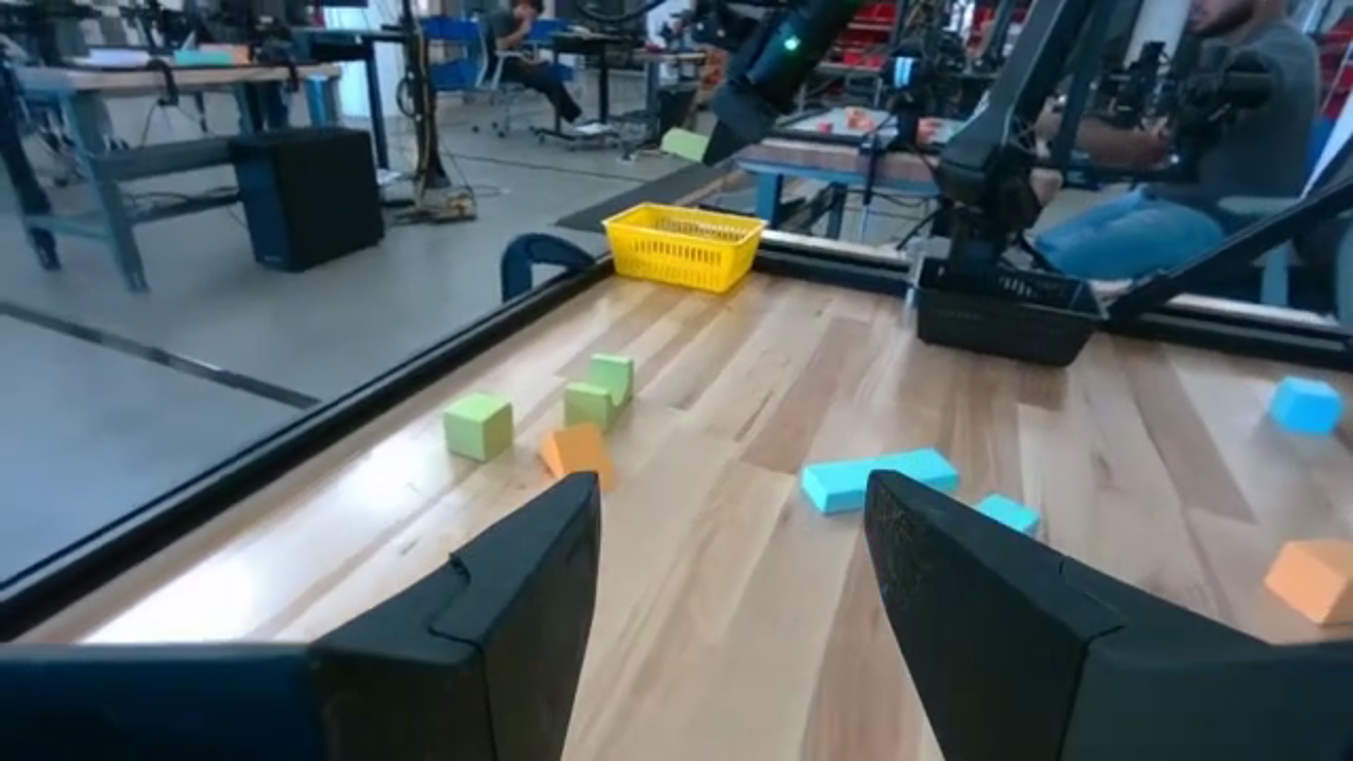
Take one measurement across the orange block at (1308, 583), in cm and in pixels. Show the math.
Real span ≈ 3.6 cm
Endpoints: (1308, 542), (1308, 616)
Apparent span = 616 - 542 = 74 px
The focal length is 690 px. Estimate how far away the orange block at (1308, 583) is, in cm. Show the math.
Distance = focal length * real span / apparent span = 690 * 3.6 / 74 = 33.6 cm
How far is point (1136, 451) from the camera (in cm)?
46.9
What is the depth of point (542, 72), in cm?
453.2
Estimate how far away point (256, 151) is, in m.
2.918
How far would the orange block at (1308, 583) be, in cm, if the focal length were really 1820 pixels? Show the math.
Distance = focal length * real span / apparent span = 1820 * 3.6 / 74 = 88.5 cm
